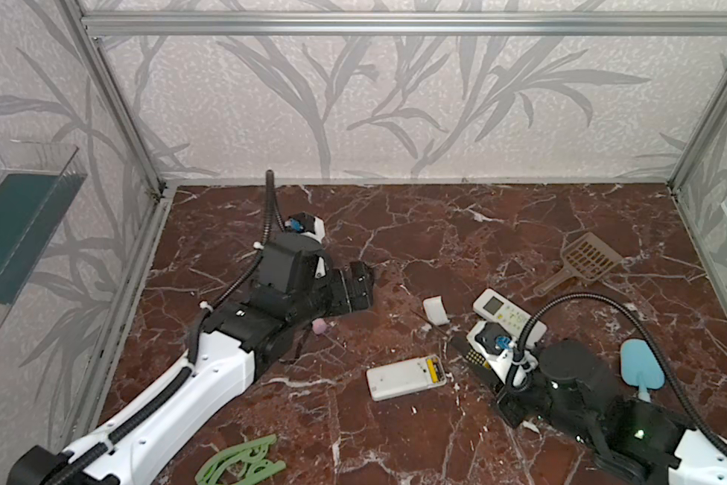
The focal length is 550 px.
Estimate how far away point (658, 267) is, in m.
1.11
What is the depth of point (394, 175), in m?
1.28
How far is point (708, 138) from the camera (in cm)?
115.2
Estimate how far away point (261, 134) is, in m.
1.19
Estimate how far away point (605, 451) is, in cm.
58.3
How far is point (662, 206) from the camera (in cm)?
122.4
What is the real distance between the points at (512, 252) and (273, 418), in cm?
56.2
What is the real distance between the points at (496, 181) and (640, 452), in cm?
78.2
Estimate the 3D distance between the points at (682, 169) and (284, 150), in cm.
90.0
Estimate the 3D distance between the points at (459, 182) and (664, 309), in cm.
50.6
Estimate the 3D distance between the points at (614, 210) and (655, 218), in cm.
8.8
